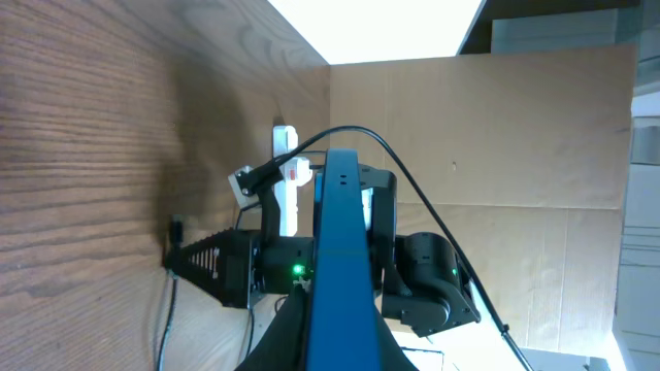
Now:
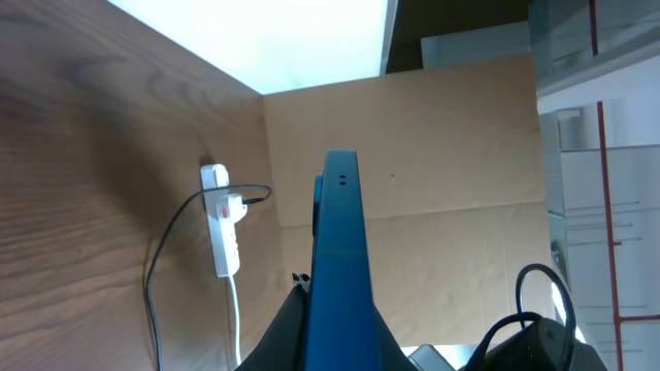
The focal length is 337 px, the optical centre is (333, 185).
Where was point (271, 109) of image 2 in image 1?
[337, 80]
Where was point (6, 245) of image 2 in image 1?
[120, 169]
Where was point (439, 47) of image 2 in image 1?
[509, 33]
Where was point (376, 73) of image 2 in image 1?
[454, 53]
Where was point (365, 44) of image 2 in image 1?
[453, 18]
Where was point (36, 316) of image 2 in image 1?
[137, 241]
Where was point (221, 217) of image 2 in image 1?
[288, 179]
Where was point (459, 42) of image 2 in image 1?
[532, 33]
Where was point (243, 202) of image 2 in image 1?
[310, 167]
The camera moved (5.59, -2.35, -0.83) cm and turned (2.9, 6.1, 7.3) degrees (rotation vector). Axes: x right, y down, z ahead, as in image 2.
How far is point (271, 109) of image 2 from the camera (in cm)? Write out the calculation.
Match in image 1: (337, 80)
Lens distortion: small
Without the rotation = (337, 80) rotated by (-2.9, -6.1, -7.3) degrees = (289, 100)
Shift in x = 289 - 271 = 18 px
Pixels from centre = 289 - 333 = -44 px
Depth = (focal length · move right - pixels from centre · move ahead) / shift = (337 · 5.59 - (-44) · (-0.83)) / 18 = (1883.83 - 36.52) / 18 = 1847.31 / 18 = 102.6 cm
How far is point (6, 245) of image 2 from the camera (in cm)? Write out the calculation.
Match in image 1: (120, 169)
Lens distortion: small
Without the rotation = (120, 169) rotated by (-2.9, -6.1, -7.3) degrees = (67, 217)
Shift in x = 67 - 6 = 61 px
Pixels from centre = 67 - 333 = -266 px
Depth = (focal length · move right - pixels from centre · move ahead) / shift = (337 · 5.59 - (-266) · (-0.83)) / 61 = (1883.83 - 220.78) / 61 = 1663.05 / 61 = 27.3 cm
